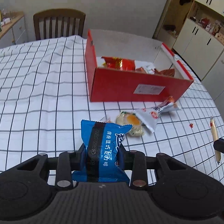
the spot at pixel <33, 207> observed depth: 3.5 cm
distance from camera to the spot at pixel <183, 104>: 39.6 cm
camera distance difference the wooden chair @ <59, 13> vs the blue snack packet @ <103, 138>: 60.5 cm
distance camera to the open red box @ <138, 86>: 28.4 cm
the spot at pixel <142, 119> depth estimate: 29.4 cm
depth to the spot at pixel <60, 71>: 34.7 cm
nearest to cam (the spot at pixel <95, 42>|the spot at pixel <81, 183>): The spot at pixel <81, 183>
